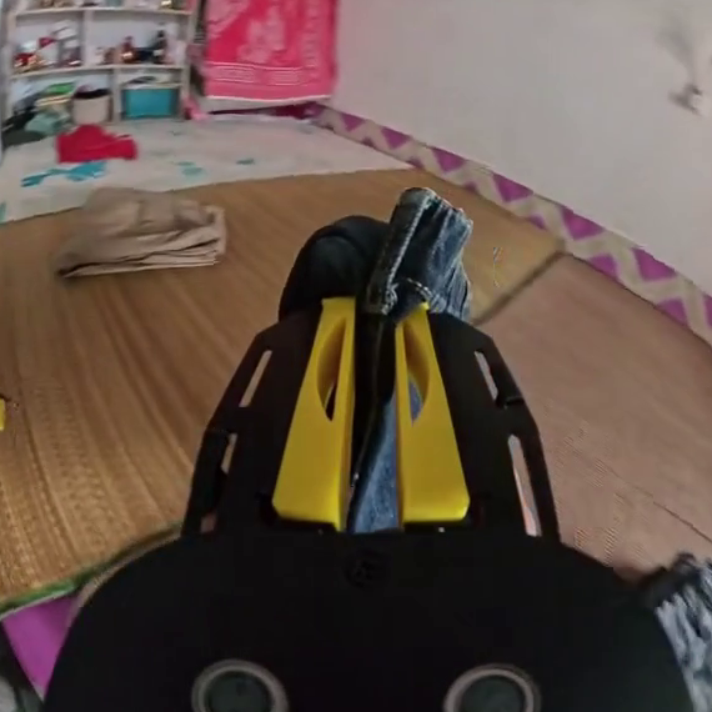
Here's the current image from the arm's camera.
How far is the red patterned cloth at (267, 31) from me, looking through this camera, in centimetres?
186.4
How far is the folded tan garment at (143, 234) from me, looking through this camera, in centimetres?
84.1
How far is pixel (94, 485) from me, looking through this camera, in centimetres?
43.1
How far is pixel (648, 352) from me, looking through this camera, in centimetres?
107.3
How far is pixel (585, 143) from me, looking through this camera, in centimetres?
144.0
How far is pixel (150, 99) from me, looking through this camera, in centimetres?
196.8
